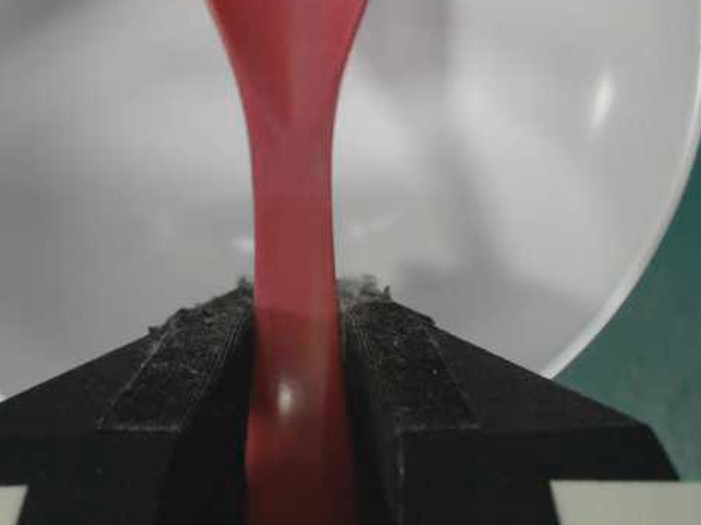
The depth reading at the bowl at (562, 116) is 19.4 cm.
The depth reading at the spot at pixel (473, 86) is 21.0 cm.
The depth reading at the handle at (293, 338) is 15.1 cm.
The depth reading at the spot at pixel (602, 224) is 18.1 cm.
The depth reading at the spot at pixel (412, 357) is 11.2 cm.
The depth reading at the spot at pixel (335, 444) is 14.5 cm.
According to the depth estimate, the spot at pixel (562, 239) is 18.8 cm from the camera.
